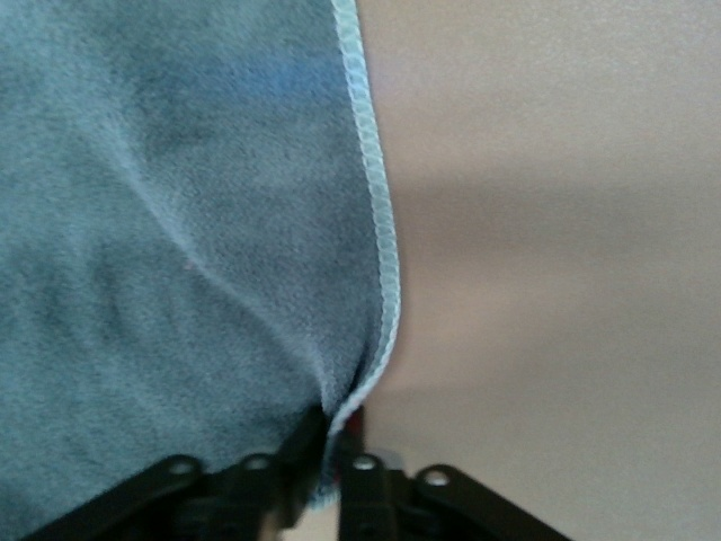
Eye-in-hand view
Which one is farther, camera-wise: the surface at (481, 491) or the surface at (390, 333)?
the surface at (390, 333)

Length of the straight line joining the surface at (446, 107) and the surface at (58, 94)? Don't use digits.
eleven centimetres

Camera-to-surface at (446, 107) range? Don't use digits.
thirteen centimetres

Are the camera and the surface at (429, 236) less than 6.8 centimetres apart? (Y/N)
N

In this image, is the surface at (660, 50) over 7 centimetres away from the camera? (Y/N)
Y

What's the camera depth reading for the surface at (58, 94)? Don't use digits.
twelve centimetres

The surface at (390, 333) and the surface at (536, 30): distance? Don't use digits.
ten centimetres

